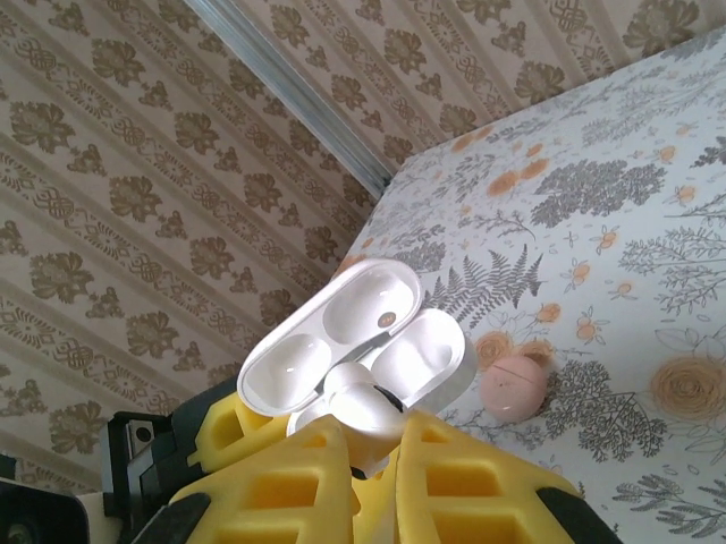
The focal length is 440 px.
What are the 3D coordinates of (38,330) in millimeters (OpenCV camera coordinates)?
(-408, 73, 543)

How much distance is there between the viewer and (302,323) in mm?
119

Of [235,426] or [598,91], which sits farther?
[598,91]

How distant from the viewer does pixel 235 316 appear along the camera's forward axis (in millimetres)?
693

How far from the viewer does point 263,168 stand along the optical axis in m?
0.747

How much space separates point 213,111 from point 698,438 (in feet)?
2.361

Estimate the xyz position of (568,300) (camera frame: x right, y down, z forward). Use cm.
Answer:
(16.1, 2.3, 35.0)

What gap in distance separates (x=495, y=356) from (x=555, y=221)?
0.149m

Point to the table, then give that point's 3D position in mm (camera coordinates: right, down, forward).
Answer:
[635,227], at (214, -35, 349)

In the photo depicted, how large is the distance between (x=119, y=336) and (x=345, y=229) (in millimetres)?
415

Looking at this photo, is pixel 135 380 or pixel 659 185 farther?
pixel 135 380

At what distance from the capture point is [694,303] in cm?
27.8

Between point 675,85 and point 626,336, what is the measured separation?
28.6 centimetres

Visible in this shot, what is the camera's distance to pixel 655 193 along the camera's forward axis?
0.357 m

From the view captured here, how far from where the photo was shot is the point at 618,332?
30.2 cm

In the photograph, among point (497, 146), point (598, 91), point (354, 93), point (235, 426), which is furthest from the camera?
point (354, 93)

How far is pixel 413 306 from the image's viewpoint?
122 mm

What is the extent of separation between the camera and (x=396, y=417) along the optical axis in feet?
0.283
